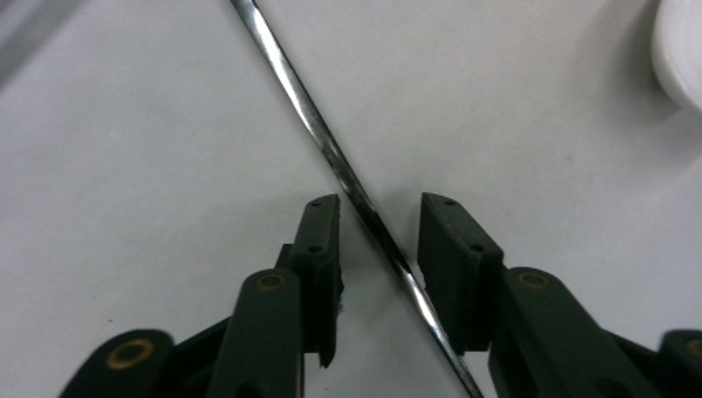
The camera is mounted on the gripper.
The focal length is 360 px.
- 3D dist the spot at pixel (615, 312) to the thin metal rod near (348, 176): 4.0 inches
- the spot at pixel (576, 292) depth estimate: 4.7 inches
